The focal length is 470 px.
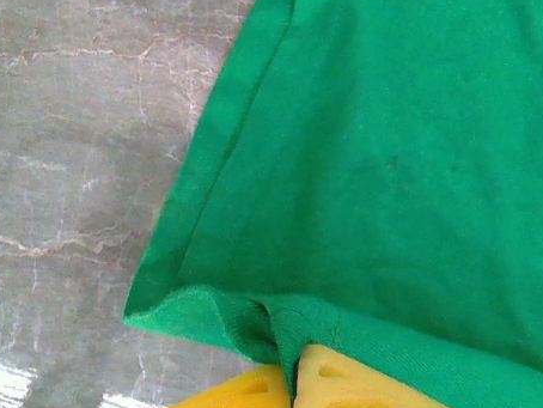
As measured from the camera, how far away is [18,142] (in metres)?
0.17

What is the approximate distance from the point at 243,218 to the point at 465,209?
10.4 cm

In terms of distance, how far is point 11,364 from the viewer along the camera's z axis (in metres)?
0.18

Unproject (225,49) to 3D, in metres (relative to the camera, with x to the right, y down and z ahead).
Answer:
(-0.018, -0.062, 0.188)

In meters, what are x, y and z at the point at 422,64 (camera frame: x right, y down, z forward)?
(0.067, -0.062, 0.204)

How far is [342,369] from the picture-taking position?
82 millimetres

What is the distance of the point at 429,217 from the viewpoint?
21.0cm

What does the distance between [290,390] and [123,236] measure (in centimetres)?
12.7

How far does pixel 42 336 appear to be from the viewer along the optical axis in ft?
0.60

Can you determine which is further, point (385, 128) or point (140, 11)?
point (385, 128)

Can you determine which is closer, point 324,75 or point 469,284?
point 324,75

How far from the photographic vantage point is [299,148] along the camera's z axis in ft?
0.63

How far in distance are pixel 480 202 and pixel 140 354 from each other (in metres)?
0.16

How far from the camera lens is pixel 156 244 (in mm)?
183

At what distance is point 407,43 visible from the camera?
0.662 ft

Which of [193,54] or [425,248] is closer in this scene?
[193,54]

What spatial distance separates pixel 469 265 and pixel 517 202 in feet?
0.13

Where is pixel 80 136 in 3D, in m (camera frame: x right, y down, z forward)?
(-0.071, -0.025, 0.178)

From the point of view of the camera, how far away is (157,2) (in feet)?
0.59

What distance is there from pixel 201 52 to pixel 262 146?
0.145 feet

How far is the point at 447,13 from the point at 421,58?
0.02 metres
